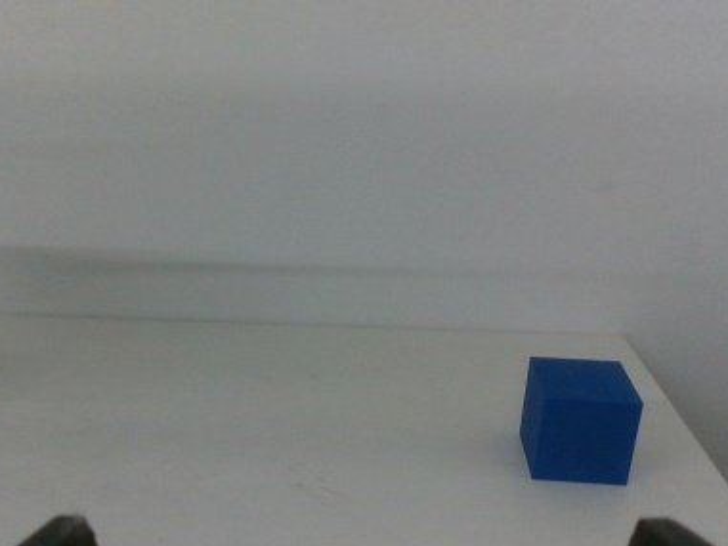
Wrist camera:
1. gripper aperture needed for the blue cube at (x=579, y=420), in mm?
The blue cube at (x=579, y=420) has a width of 62 mm.
